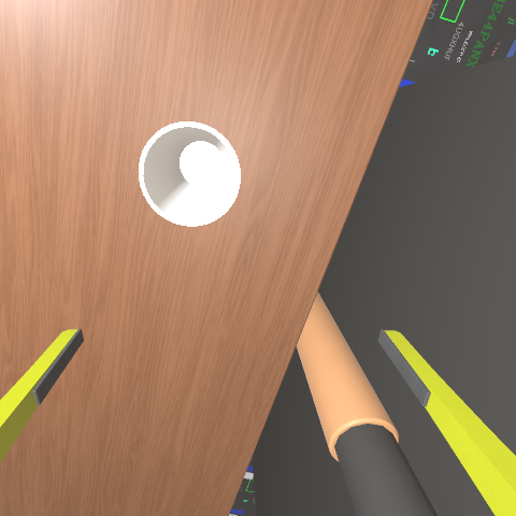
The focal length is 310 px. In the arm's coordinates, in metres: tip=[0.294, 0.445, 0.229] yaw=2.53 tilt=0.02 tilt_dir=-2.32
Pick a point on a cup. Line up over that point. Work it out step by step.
Cup: pixel (189, 173)
Spot straight below the gripper: (229, 199)
Gap right in the picture: about -0.038 m
Gap up in the picture: about 0.025 m
Picture right, in the arm's axes = (cos(yaw), sin(yaw)) = (cos(2.53), sin(2.53)) = (-0.819, 0.574)
Picture up, in the arm's axes = (-sin(yaw), cos(yaw)) = (-0.574, -0.819)
Move = gap right * picture right + gap up * picture up = -0.038 * (-0.819, 0.574) + 0.025 * (-0.574, -0.819) = (0.017, -0.042) m
Goal = tip + move = (0.294, 0.445) + (0.017, -0.042) = (0.311, 0.403) m
Distance to move = sqrt(0.017^2 + (-0.042)^2) = 0.045 m
Lined up before the move (within 0.02 m)? 0.045 >= 0.02, so no
